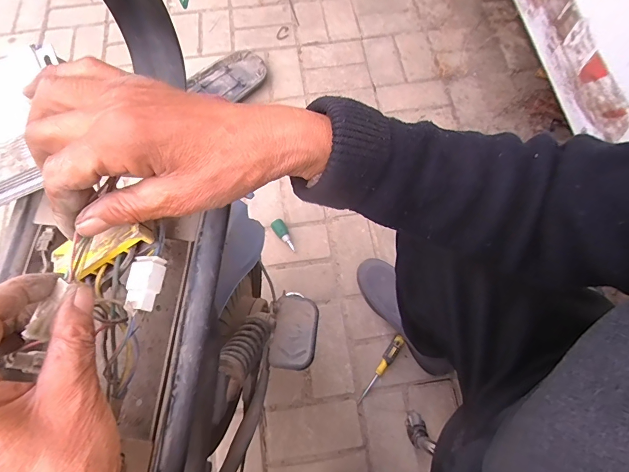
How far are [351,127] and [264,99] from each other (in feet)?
2.96

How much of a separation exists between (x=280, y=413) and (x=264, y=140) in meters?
0.68

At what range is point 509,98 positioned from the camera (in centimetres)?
101.7

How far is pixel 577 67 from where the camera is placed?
2.107 ft

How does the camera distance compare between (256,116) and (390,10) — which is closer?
(256,116)

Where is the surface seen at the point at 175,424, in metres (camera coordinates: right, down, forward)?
(-0.091, 0.124, 0.232)

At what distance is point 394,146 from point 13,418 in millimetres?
234

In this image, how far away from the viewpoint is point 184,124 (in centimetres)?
18.2

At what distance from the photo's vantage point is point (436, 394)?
2.448 feet

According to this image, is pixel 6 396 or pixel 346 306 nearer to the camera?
pixel 6 396

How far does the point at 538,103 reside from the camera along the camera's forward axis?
98.5 centimetres

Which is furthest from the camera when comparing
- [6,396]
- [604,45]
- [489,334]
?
[604,45]

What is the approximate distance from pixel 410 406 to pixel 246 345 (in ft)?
1.65

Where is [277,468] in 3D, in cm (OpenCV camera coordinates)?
(-7.2, 45.5, 69.3)

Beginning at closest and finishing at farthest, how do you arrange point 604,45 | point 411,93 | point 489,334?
point 489,334
point 604,45
point 411,93

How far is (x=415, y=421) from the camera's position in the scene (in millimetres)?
691

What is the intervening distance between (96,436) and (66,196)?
0.12 m

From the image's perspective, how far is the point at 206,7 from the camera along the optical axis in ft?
3.82

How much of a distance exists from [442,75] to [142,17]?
3.119 ft

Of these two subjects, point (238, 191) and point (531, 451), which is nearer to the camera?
point (238, 191)

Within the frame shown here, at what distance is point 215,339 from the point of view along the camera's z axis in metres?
0.28

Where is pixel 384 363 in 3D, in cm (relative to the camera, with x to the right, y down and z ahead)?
(14.8, 26.9, 74.7)

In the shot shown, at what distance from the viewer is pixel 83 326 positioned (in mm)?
187
